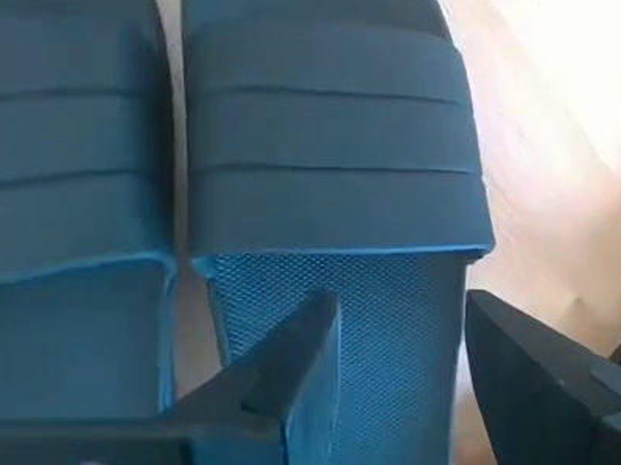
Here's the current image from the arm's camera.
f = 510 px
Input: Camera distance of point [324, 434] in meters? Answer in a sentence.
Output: The distance between the camera and point [324, 434] comes out to 0.085 metres.
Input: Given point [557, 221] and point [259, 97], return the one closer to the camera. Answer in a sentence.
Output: Out of point [557, 221] and point [259, 97], closest to the camera is point [259, 97].
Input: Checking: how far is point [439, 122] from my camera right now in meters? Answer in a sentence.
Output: Relative to the camera, point [439, 122] sits at a depth of 0.150 metres.
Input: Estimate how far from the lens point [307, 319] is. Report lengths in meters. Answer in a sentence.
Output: Seen from the camera, point [307, 319] lies at a depth of 0.083 metres.
